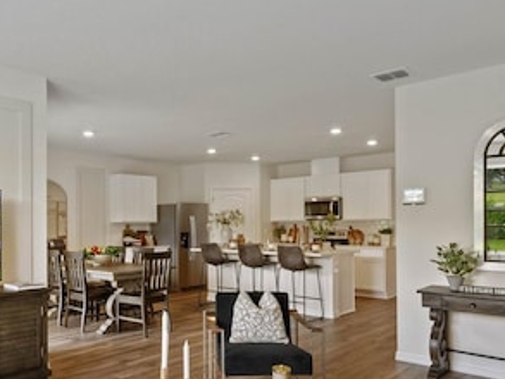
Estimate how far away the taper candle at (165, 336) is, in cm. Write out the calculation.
Endpoints: (165, 310), (165, 369)
Physical span ≈ 26.0 cm
Span in the image = 369 − 310 = 59 px
Focal length ≈ 480 px
Distance from the camera = focal length × physical span ÷ span in the image = 480 × 26.0 ÷ 59 = 211.5 cm
